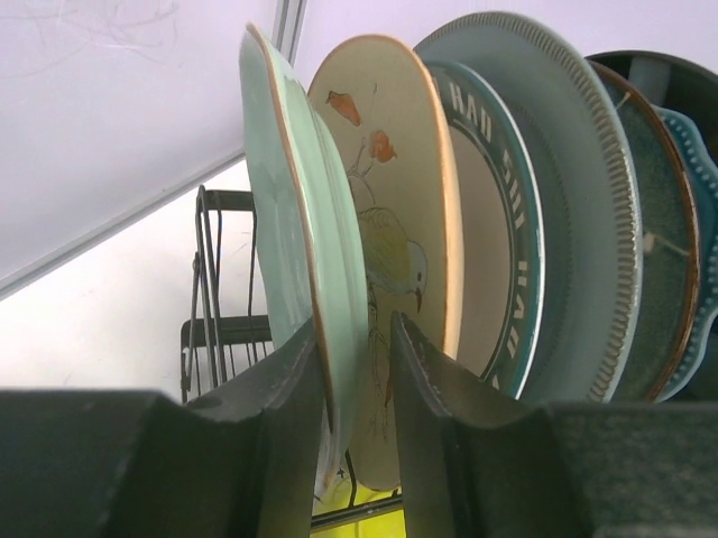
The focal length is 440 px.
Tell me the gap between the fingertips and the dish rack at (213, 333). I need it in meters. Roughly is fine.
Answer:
0.11 m
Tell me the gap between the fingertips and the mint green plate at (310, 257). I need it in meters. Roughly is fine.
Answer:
0.04 m
